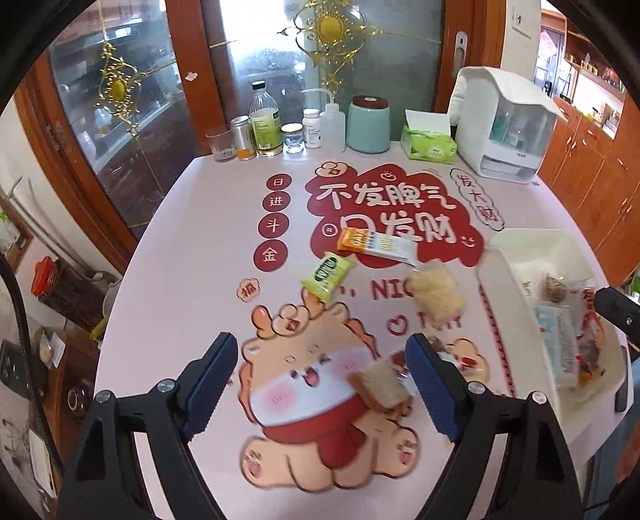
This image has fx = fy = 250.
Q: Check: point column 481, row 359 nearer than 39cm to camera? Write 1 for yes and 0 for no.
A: 1
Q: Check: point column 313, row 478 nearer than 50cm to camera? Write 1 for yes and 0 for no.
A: 1
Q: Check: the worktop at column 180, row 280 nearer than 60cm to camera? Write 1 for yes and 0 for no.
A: 1
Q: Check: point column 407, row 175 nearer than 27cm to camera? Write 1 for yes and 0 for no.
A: 0
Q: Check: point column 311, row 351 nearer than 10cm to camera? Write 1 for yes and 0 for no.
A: 0
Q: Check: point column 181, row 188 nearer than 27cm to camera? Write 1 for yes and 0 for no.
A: 0
